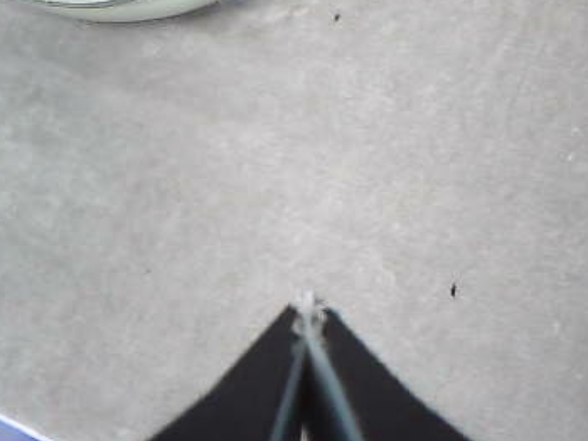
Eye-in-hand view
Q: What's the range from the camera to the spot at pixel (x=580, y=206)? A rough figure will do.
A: About 35 centimeters
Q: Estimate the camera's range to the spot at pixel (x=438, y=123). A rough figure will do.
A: About 38 centimeters
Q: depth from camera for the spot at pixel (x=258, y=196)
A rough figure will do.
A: About 38 centimeters
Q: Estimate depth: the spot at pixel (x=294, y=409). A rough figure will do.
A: About 11 centimeters
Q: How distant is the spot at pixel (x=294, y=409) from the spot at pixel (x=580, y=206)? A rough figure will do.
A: About 28 centimeters
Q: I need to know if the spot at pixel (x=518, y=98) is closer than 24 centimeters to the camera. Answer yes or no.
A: No
